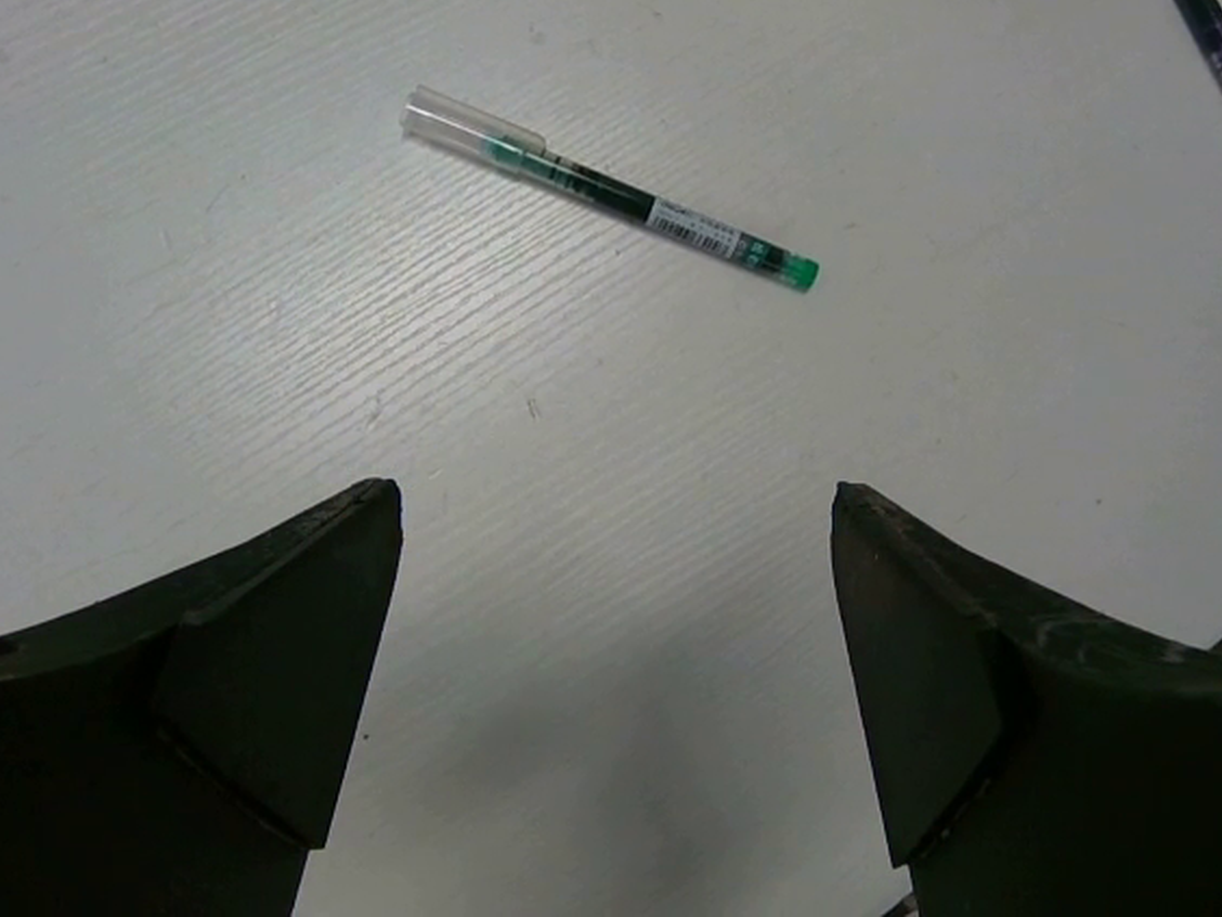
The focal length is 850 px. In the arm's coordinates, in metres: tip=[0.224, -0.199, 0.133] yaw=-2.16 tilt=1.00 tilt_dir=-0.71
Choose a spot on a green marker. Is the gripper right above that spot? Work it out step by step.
Green marker: pixel (438, 120)
Going straight down, the gripper lands at: (558, 497)
Error right in the image: about -0.040 m
Error up in the image: about 0.120 m
Image right, in the arm's axes = (cos(yaw), sin(yaw)) = (cos(-2.16), sin(-2.16)) = (-0.556, -0.831)
Image up, in the arm's axes = (-sin(yaw), cos(yaw)) = (0.831, -0.556)
Move = error right * image right + error up * image up = -0.040 * (-0.556, -0.831) + 0.120 * (0.831, -0.556) = (0.122, -0.033) m
Target = tip + move = (0.224, -0.199) + (0.122, -0.033) = (0.346, -0.232) m
Length of the move = sqrt(0.122^2 + (-0.033)^2) = 0.126 m
Lined up (within 0.02 m)? 0.126 >= 0.02, so no
